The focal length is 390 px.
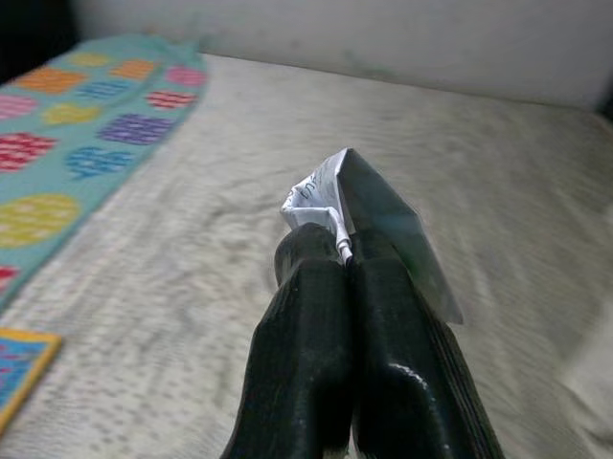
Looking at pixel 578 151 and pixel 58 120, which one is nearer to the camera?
pixel 58 120

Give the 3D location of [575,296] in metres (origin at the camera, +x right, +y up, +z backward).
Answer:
(0.428, -0.114, -0.618)

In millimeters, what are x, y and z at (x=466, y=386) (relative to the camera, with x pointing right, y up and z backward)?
(26, -26, -63)

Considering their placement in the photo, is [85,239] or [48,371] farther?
[85,239]

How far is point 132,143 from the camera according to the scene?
0.829 m

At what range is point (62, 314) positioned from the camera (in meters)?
0.498

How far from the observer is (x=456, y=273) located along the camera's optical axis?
62.5cm

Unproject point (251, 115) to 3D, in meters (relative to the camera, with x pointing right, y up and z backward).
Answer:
(-0.142, 0.284, -0.994)

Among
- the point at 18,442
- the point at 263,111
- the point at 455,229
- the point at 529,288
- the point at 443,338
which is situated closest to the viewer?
the point at 443,338

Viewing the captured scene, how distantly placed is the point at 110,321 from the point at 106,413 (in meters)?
0.121

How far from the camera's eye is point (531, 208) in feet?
2.632

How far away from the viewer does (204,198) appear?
0.708 m

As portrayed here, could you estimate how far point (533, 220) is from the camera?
769mm

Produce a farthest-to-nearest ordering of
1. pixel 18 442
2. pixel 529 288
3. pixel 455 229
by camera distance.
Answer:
pixel 455 229 > pixel 529 288 > pixel 18 442

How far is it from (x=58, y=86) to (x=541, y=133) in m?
1.309

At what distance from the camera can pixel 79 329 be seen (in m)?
0.483

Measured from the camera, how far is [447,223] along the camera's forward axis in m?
0.728

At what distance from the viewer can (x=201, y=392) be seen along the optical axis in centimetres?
43.3

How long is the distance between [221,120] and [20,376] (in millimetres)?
685

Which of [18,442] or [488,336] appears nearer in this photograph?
[18,442]

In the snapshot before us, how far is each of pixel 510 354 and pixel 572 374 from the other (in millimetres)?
71

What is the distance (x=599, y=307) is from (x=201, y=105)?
945 millimetres

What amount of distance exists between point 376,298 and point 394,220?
5.3 centimetres
